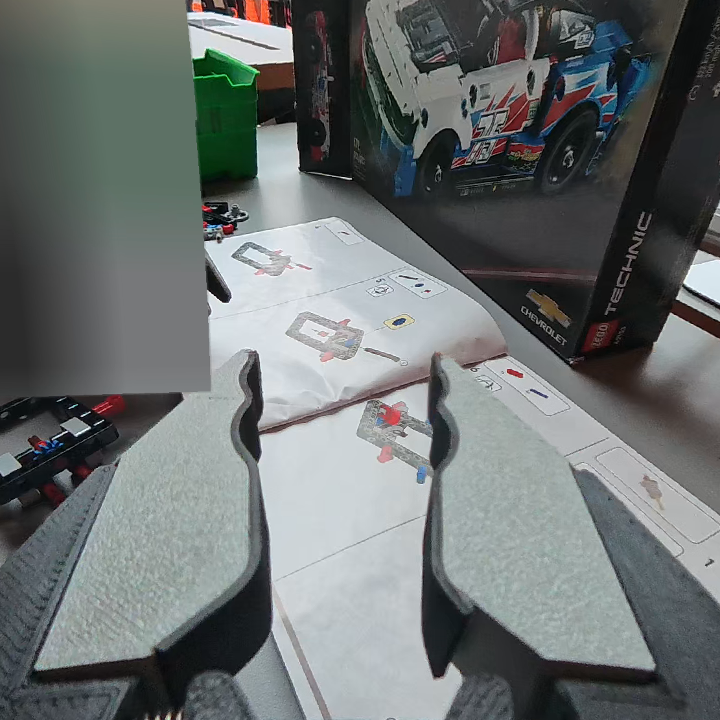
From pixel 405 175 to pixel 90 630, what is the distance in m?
0.475

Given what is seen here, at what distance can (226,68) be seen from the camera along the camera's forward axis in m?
0.658

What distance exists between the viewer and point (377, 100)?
0.512 metres

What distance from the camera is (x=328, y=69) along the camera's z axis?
0.562 meters

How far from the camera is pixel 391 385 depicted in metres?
0.295

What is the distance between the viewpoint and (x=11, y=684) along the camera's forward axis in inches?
2.20

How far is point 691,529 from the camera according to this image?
0.726 ft

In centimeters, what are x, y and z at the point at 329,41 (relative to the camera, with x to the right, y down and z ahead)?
(-3.2, -31.1, 54.7)

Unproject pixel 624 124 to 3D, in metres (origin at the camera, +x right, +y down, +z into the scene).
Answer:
(0.125, -0.110, 0.263)

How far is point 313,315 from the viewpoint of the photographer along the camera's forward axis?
1.191 ft

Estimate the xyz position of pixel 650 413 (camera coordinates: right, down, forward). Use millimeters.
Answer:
(159, 30, 288)

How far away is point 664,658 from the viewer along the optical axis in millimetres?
61

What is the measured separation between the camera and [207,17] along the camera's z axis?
1.519 m

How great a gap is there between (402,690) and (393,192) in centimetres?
44.5
